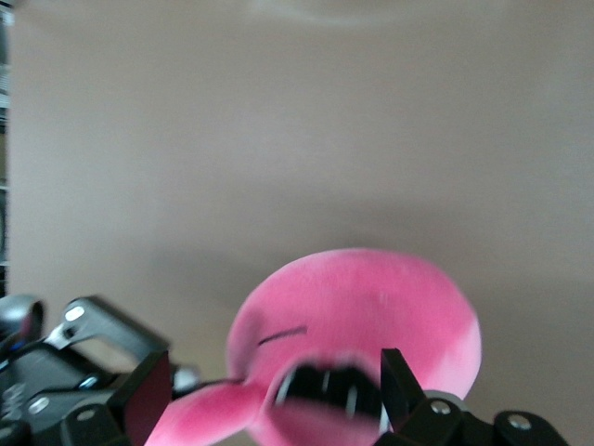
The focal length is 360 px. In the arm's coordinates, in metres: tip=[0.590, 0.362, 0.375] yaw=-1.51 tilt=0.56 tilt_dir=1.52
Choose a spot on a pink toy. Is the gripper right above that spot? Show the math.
Pink toy: pixel (310, 334)
Going straight down, the gripper lands at: (317, 329)
Offset right in the picture ≈ -0.004 m
Offset up in the picture ≈ -0.003 m
Picture right, in the arm's axes = (cos(yaw), sin(yaw)) = (cos(-1.51), sin(-1.51)) = (0.061, -0.998)
Picture up, in the arm's axes = (-sin(yaw), cos(yaw)) = (0.998, 0.061)
Move = offset right × picture right + offset up × picture up = -0.004 × (0.061, -0.998) + (-0.003) × (0.998, 0.061) = (-0.003, 0.004) m
Target = tip + move = (0.590, 0.362) + (-0.003, 0.004) = (0.587, 0.366) m
Distance to move = √((-0.003)² + 0.004²) = 0.005 m
Lined up (within 0.02 m)? 0.005 < 0.02, so yes
